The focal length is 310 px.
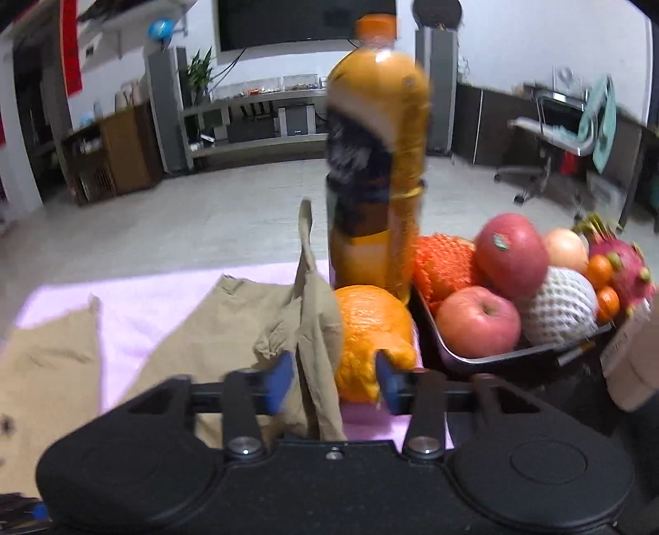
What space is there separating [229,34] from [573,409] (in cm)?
238.2

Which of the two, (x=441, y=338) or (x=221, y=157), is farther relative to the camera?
(x=221, y=157)

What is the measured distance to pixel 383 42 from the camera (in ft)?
0.539

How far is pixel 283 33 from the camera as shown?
1.499 metres

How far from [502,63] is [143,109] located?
2.608 meters

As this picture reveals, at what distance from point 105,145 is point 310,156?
4.870 ft

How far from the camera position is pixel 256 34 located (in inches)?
58.17

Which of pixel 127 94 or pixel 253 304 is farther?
pixel 127 94

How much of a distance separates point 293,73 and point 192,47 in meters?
0.774

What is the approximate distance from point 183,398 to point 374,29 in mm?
235

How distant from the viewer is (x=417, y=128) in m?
0.188

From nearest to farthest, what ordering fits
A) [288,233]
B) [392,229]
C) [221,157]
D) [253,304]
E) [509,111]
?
[392,229] < [253,304] < [288,233] < [509,111] < [221,157]

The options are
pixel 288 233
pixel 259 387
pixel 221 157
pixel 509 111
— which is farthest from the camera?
pixel 221 157

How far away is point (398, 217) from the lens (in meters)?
0.233

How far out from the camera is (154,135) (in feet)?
5.543

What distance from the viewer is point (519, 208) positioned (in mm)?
1411

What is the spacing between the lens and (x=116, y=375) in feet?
0.911

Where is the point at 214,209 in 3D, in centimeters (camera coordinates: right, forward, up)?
(-61.5, 143.9, 38.2)

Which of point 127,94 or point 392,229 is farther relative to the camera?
point 127,94

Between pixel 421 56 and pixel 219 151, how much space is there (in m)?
1.521

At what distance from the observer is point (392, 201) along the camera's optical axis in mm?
223

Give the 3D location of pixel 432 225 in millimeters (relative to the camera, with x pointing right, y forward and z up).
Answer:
(416, 1258, 254)

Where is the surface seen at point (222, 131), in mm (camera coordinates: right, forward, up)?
(-780, 1823, 1059)
